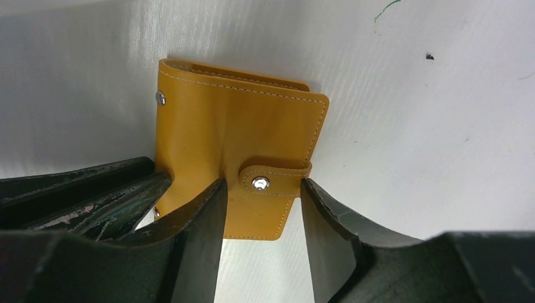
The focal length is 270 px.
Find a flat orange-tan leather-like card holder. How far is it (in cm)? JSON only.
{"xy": [208, 120], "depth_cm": 12.9}
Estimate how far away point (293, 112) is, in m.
0.13
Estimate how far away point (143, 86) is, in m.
0.13
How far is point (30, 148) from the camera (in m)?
0.14
